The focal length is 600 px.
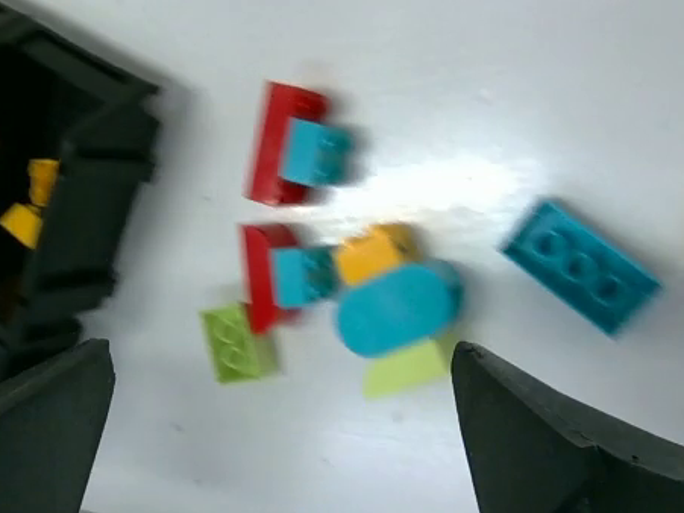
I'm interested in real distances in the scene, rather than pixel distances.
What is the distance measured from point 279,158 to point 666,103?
0.181 m

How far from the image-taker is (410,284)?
0.959 feet

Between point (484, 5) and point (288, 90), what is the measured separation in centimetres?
10.4

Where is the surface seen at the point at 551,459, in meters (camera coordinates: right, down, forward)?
(0.032, 0.031, 0.092)

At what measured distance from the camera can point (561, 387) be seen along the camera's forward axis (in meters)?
0.298

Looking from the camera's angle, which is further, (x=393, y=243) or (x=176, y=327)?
(x=176, y=327)

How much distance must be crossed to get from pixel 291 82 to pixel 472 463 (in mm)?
263

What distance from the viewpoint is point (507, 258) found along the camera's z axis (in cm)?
30.3

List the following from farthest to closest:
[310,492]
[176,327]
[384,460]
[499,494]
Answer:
[176,327]
[310,492]
[384,460]
[499,494]

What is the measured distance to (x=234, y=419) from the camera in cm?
38.3

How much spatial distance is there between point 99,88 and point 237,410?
21.7 centimetres

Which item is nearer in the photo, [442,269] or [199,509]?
[442,269]

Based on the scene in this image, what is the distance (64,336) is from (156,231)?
104 mm

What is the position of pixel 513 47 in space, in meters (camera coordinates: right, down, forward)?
(0.082, -0.100, 0.294)

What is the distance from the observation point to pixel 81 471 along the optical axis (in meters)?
0.126

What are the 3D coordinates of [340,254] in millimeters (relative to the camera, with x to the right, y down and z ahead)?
(-1, -1, 307)

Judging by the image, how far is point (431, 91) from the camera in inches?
12.28

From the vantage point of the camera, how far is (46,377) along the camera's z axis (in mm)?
111

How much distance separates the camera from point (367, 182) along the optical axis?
1.083 feet

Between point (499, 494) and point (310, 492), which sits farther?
point (310, 492)

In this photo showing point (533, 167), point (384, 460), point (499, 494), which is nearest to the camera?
point (499, 494)

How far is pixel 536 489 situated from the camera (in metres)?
0.097

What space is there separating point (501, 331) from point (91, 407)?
22.3 centimetres
